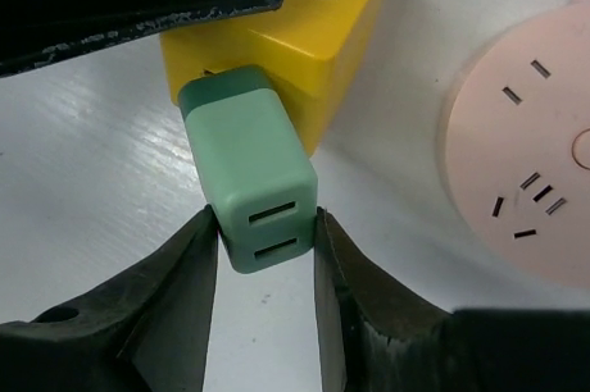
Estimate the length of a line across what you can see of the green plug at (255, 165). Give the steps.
Real size: about 2.8 cm
Opposite edges: (202, 184), (303, 148)
Size in pixels = sqrt((303 - 202)^2 + (184 - 148)^2) = 107 px
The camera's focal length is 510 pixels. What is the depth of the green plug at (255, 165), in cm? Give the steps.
Depth = focal length * real size / size in pixels = 510 * 2.8 / 107 = 13.3 cm
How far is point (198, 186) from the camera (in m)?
0.233
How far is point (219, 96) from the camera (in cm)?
13.8
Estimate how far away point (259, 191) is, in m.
0.125
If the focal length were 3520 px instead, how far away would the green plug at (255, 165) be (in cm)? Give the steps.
Depth = focal length * real size / size in pixels = 3520 * 2.8 / 107 = 92.1 cm
